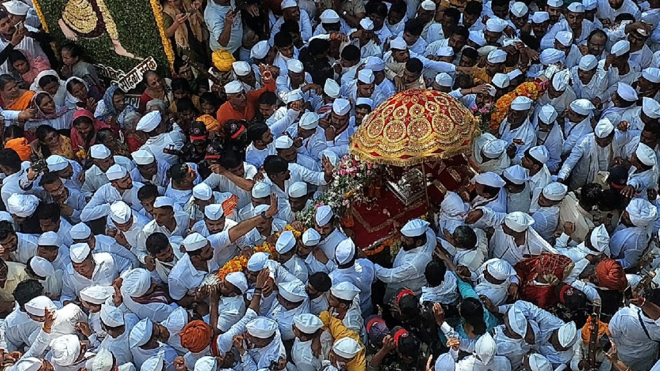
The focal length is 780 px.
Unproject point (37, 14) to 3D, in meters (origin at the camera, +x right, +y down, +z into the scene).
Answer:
(-4.01, -2.34, 10.66)

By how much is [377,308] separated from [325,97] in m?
3.09

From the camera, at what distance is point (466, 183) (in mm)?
8500

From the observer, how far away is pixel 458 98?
9.20 metres

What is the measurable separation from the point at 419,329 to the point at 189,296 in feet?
7.09

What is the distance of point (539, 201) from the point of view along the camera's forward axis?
306 inches

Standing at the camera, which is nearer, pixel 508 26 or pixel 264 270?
pixel 264 270

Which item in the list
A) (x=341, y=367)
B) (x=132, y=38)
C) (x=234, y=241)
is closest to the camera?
(x=341, y=367)

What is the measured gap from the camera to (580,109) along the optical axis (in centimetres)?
858

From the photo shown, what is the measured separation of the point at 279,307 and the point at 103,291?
64.0 inches

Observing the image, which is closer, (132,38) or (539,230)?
(539,230)

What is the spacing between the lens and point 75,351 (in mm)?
6535

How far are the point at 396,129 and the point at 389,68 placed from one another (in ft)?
7.30

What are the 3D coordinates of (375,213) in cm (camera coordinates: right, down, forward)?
(49, 30, 835)

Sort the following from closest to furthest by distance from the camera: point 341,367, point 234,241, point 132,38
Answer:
1. point 341,367
2. point 234,241
3. point 132,38

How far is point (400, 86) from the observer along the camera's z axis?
955cm

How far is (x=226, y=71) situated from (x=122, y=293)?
3.95 metres

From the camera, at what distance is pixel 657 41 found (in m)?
9.93

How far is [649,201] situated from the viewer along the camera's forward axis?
7652mm

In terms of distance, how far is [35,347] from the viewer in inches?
274

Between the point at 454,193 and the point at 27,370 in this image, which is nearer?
the point at 27,370

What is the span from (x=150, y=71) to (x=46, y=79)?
1.27 metres

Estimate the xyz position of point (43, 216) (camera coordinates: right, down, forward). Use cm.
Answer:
(-292, 32, 793)
